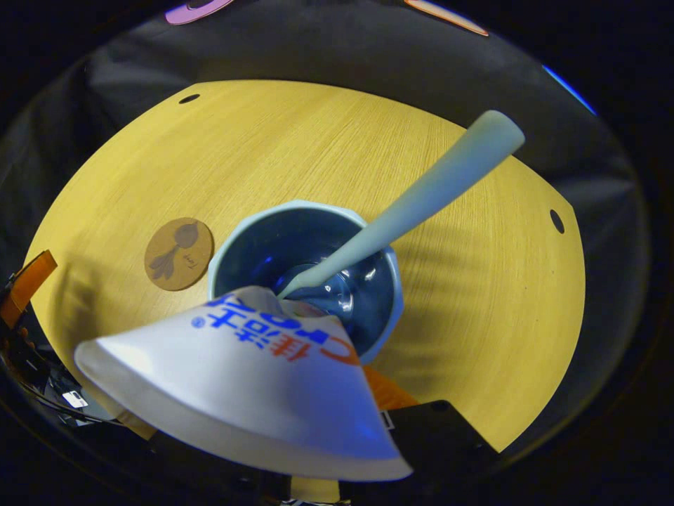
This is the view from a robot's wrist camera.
[request] Along the viewing direction, how far away is the coaster near (179, 254)? A rough figure will do. Write numbers in words.
[reply] Seven inches
[request] Work out how far the cup near (258, 253) is from the surface at (193, 107). A rough figure will do. Write numbers in words.
[reply] Seventeen inches
[request] distance camera the cup near (258, 253)
A rough figure will do. Write numbers in words.
[reply] Five inches
[request] The surface at (274, 99) — depth? A rough figure will do. Write numbers in words.
[reply] Twelve inches
[request] Less than 2.8 inches between the lens and the surface at (473, 355)? Answer yes or no.
[reply] No
[request] Estimate how far from the lens the surface at (193, 107) is. A rough figure will do. Write numbers in words.
[reply] Eleven inches
[request] I want to know how far the coaster near (179, 254) is from the surface at (242, 135). A rough figure will do. Write numbers in words.
[reply] Eight inches
[request] Work out whether the surface at (236, 107) or the surface at (216, 137) is the more distant one.
[reply] The surface at (236, 107)
